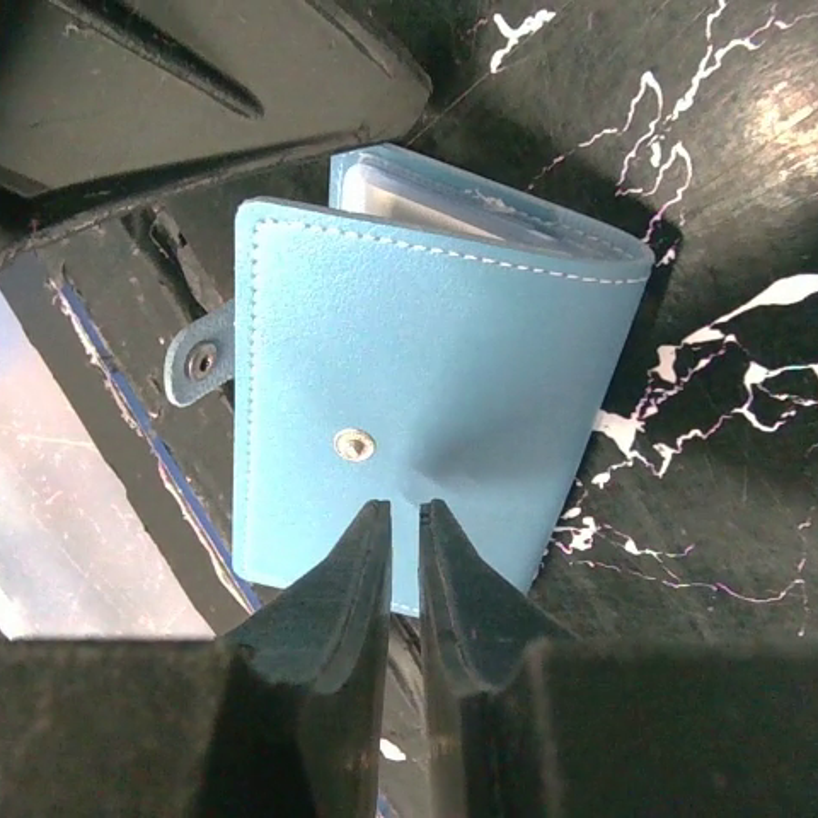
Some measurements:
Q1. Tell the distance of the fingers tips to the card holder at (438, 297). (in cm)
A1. Roughly 4.4 centimeters.

